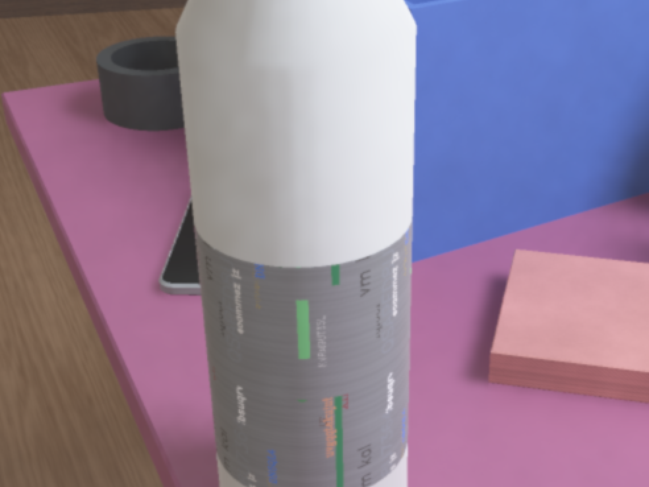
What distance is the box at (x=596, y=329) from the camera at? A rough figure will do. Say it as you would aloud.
Twenty-four inches.

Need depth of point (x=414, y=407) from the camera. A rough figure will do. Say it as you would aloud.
Twenty-three inches.

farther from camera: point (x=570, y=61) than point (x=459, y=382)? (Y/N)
Y.

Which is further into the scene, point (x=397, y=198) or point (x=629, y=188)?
Point (x=629, y=188).

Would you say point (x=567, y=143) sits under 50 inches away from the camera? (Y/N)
Y.

